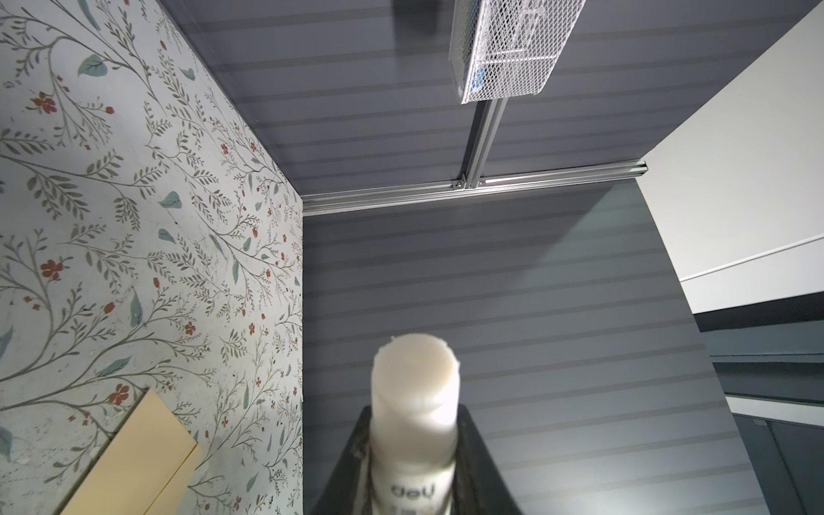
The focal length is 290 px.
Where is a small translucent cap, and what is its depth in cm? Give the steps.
Pixel: (416, 380)
Edges: (372, 373), (458, 373)
Apparent span = 458 - 372 = 86 px
Actual span ~ 2.2 cm
Depth = focal length * actual span / apparent span = 290 * 2.2 / 86 = 7.4 cm
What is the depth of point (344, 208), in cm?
78.2
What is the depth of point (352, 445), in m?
0.076
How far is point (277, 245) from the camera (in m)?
0.570
